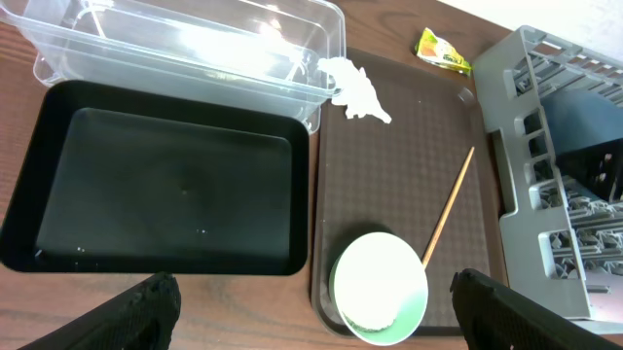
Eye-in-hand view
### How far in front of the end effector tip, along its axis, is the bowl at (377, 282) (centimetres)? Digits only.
21.9

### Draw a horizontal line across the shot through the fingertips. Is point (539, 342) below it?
yes

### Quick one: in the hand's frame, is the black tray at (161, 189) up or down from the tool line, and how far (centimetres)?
down by 9.5

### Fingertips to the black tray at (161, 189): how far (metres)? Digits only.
0.305

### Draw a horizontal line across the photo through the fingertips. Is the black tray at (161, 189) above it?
yes

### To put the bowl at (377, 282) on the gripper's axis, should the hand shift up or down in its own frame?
down

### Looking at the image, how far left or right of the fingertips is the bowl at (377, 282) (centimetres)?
right by 7.8

